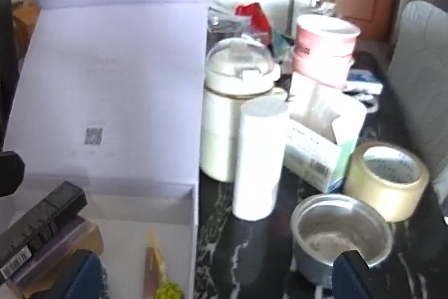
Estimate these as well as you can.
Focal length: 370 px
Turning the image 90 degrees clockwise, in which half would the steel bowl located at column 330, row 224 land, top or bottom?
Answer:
bottom
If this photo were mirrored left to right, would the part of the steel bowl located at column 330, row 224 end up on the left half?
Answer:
yes
